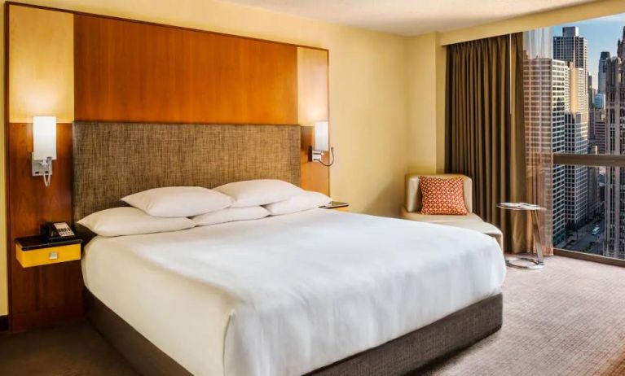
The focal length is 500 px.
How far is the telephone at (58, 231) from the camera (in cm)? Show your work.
Edges: (40, 234), (75, 232)
True size across the view ~ 20.4 cm
Size in the image = sqrt((75 - 40)**2 + (234 - 232)**2) = 35 px
Distance = focal length * true size / size in the image = 500 * 20.4 / 35 = 291.4 cm
